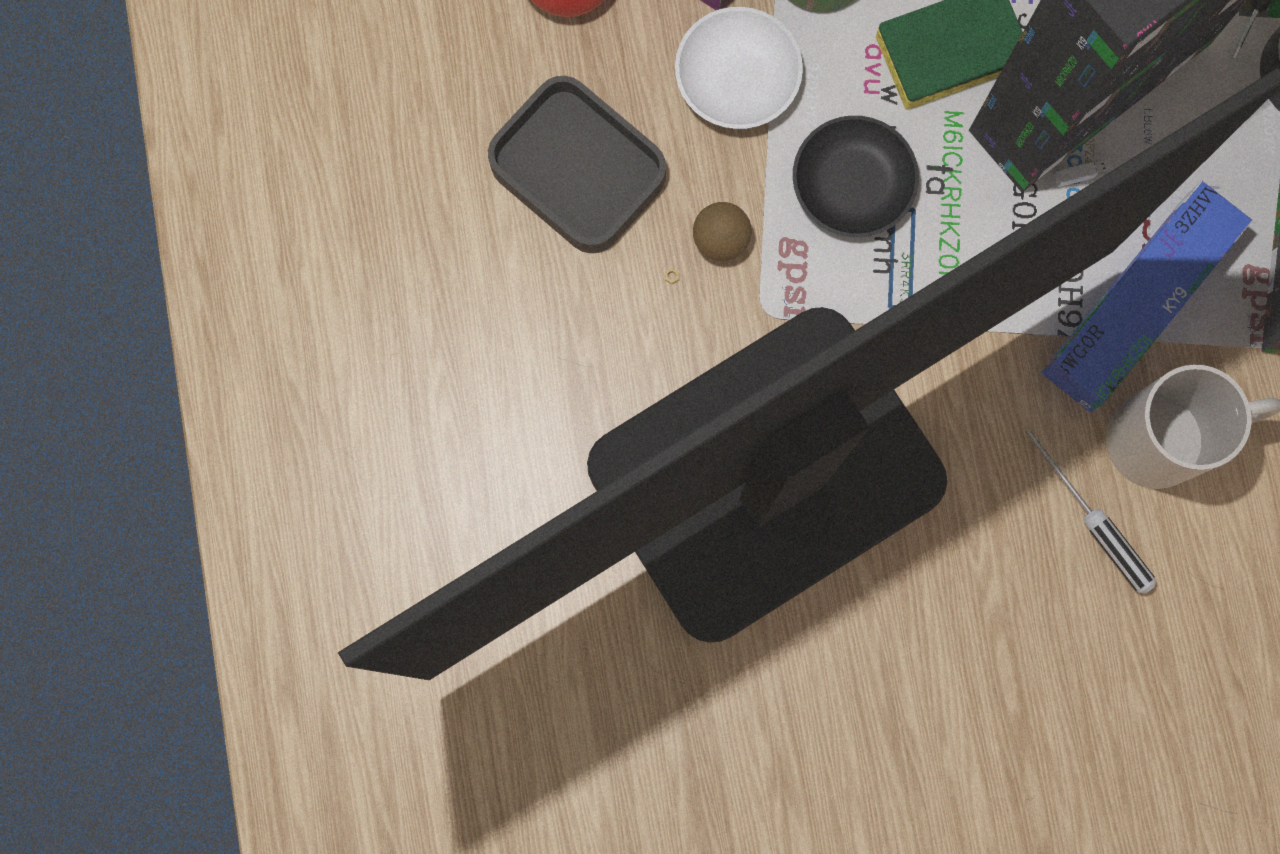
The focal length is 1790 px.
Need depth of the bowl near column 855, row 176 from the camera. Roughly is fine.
about 132 cm
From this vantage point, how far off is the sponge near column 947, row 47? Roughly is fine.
about 132 cm
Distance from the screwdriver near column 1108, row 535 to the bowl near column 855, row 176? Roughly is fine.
about 32 cm
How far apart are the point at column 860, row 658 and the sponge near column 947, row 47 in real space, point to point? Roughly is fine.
about 45 cm
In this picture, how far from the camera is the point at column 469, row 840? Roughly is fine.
about 125 cm
